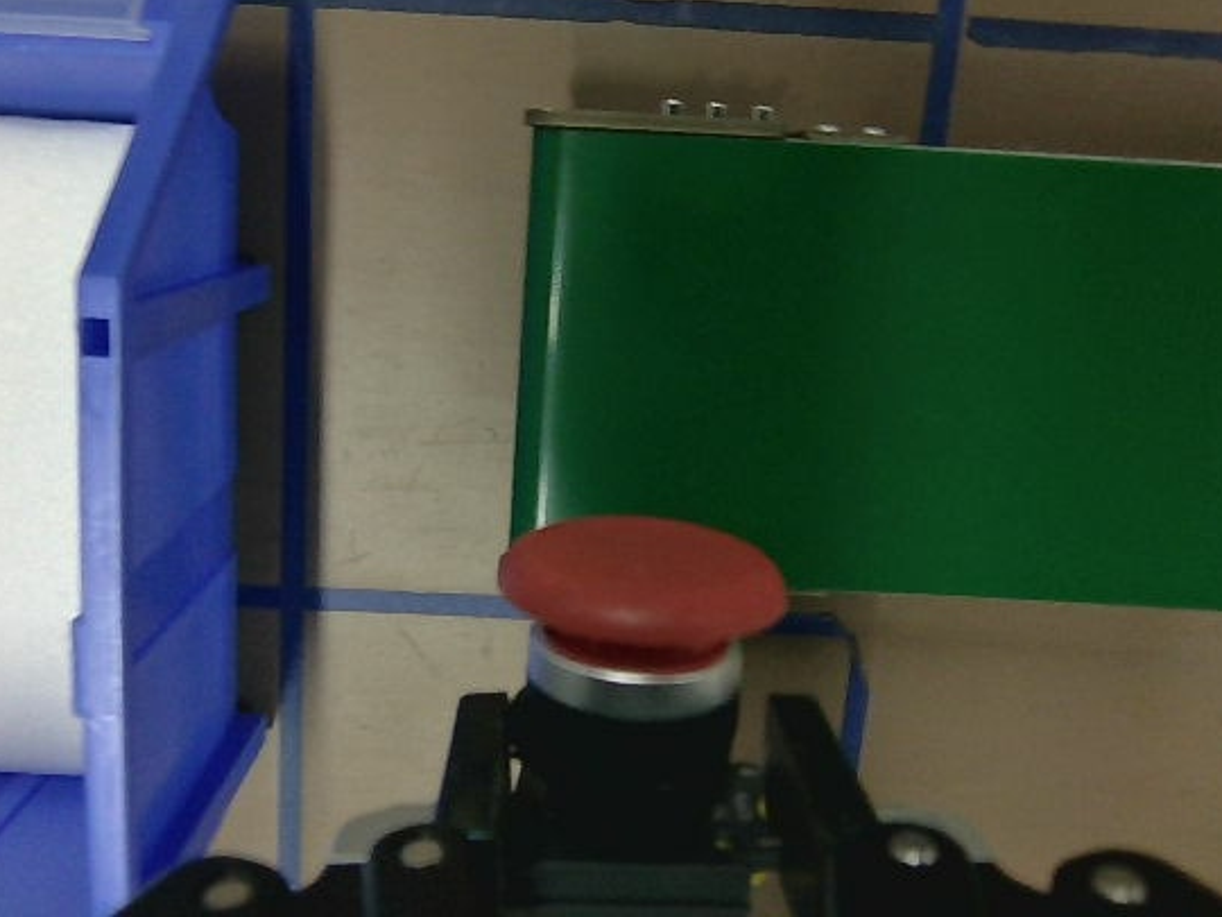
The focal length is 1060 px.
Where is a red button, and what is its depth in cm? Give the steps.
Position in the image: (648, 594)
Edges: (505, 594), (784, 594)
Size in the image = 784 - 505 = 279 px
Real size ≈ 4.1 cm
Distance from the camera = focal length · real size / size in the image = 1060 · 4.1 / 279 = 15.6 cm
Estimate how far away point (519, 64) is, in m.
0.389
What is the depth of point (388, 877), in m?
0.110
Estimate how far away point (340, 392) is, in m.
0.423
